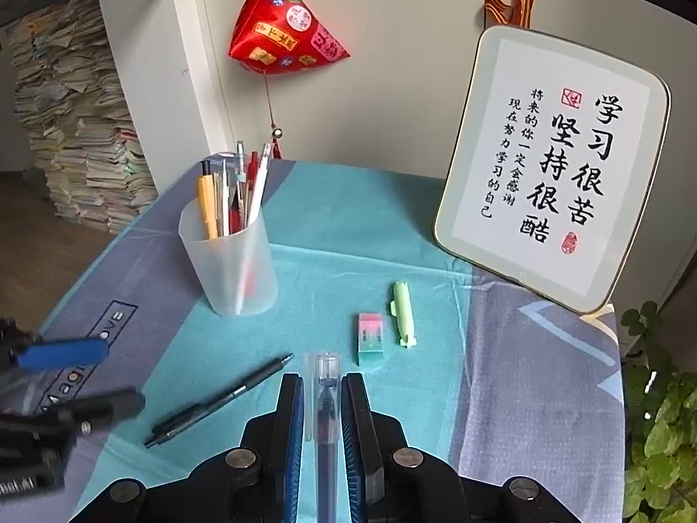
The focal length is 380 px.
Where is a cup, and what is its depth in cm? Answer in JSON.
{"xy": [233, 267], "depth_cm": 30.1}
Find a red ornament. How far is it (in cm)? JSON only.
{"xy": [278, 36], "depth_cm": 48.4}
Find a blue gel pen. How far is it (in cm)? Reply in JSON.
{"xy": [325, 362], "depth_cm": 12.5}
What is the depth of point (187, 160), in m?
0.83
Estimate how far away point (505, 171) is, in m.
0.32
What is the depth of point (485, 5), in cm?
42.4
